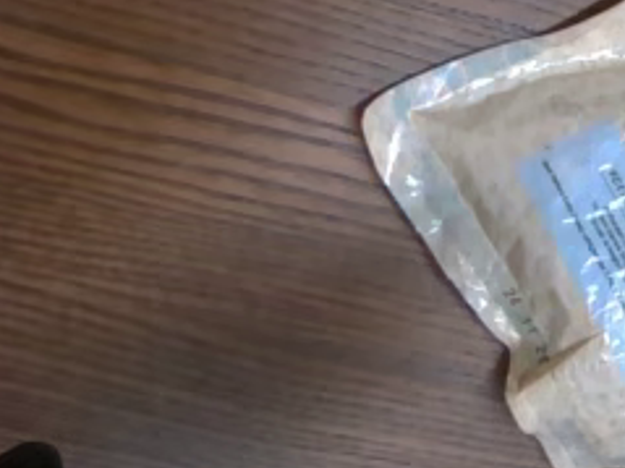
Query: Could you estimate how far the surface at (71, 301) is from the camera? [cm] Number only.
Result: 27.2
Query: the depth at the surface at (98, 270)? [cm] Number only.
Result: 27.2
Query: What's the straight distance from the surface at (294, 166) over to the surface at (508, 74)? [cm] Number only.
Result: 7.2
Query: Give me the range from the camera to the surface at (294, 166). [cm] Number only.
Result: 26.8
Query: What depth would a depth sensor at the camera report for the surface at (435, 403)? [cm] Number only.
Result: 27.6
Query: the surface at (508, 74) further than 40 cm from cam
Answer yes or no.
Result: no
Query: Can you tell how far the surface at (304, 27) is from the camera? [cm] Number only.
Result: 26.4
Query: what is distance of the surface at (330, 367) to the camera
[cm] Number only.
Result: 27.5
